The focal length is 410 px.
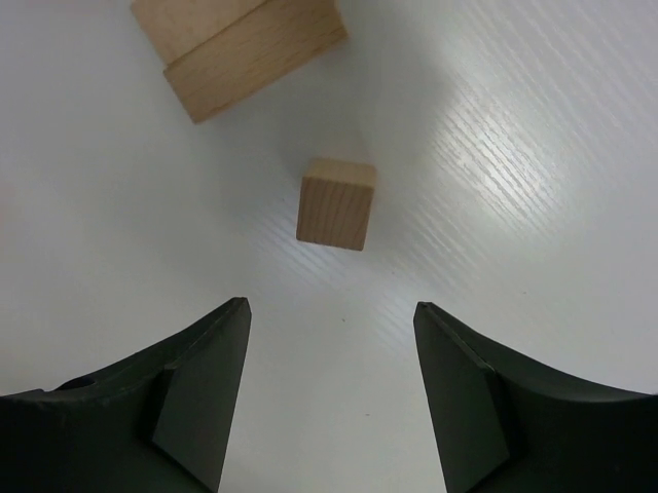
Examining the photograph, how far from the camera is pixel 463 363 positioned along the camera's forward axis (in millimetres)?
92

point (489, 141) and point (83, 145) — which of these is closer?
point (489, 141)

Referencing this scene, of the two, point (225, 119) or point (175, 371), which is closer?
point (175, 371)

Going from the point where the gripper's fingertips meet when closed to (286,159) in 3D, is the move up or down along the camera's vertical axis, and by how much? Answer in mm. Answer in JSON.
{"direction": "up", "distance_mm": 65}

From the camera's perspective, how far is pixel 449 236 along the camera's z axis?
0.655 ft

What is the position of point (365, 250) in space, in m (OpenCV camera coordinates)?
(0.015, -0.001, 0.208)

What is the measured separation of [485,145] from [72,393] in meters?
0.17

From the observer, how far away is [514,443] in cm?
6.6

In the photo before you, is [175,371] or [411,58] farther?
[411,58]

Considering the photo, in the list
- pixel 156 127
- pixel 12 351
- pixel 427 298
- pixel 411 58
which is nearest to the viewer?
pixel 411 58

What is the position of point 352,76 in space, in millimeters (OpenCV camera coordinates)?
(7, -75, 172)

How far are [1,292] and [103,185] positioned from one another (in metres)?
0.11

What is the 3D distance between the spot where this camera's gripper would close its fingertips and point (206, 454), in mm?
64

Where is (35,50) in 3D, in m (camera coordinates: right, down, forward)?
(-0.135, -0.090, 0.180)

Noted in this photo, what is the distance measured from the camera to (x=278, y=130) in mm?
185

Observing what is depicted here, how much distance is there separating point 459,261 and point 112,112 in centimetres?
18.3

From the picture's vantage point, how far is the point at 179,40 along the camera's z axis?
6.30 inches

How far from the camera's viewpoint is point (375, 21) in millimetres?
161

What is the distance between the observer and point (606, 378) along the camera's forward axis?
0.23 meters

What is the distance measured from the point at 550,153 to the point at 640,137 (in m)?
0.04

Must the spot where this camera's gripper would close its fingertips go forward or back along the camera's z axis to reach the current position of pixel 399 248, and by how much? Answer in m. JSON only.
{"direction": "forward", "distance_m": 0.057}

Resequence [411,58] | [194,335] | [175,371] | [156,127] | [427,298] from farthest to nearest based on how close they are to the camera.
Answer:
1. [427,298]
2. [156,127]
3. [411,58]
4. [194,335]
5. [175,371]

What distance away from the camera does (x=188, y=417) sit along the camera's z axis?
89mm

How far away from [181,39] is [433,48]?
10.1 cm

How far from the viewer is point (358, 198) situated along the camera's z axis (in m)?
0.17

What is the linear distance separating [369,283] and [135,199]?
0.13 m

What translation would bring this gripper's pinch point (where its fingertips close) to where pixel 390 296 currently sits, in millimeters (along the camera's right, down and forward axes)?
(32, 3, 70)
